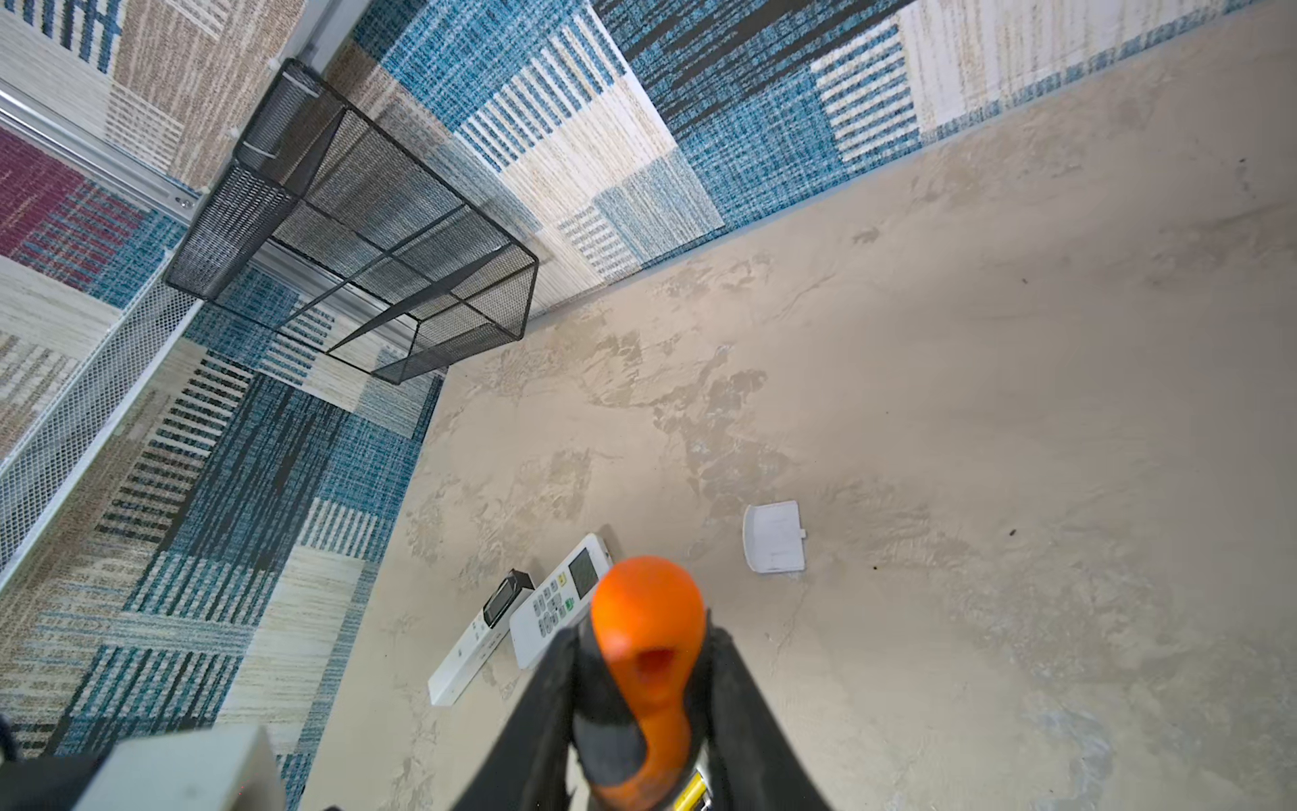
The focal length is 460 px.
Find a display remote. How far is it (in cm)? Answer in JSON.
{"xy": [558, 607], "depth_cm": 43.9}
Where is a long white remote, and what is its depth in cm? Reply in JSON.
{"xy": [467, 656], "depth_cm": 47.4}
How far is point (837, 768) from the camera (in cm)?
27.5
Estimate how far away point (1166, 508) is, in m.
0.24
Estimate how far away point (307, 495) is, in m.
0.72
